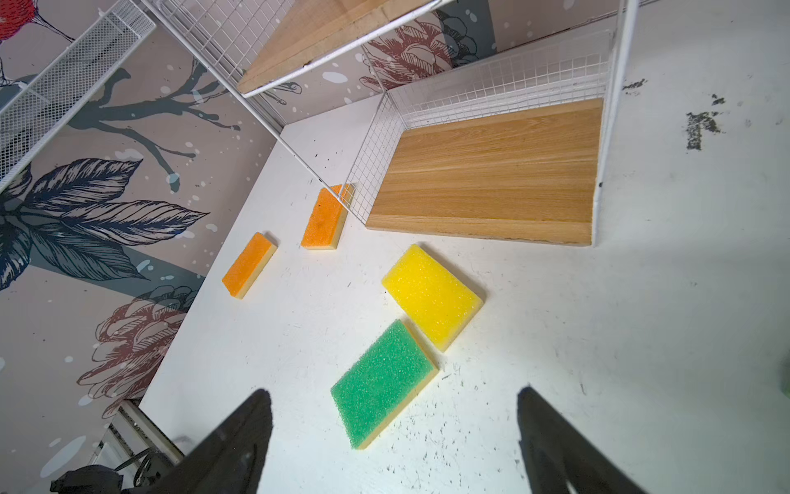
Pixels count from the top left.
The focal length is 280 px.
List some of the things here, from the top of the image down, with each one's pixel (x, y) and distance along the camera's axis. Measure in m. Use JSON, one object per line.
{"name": "orange sponge", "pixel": [324, 228], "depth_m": 0.474}
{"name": "orange sponge", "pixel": [246, 268], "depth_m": 0.543}
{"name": "yellow sponge", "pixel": [440, 304], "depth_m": 0.311}
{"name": "green sponge", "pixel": [395, 368], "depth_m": 0.304}

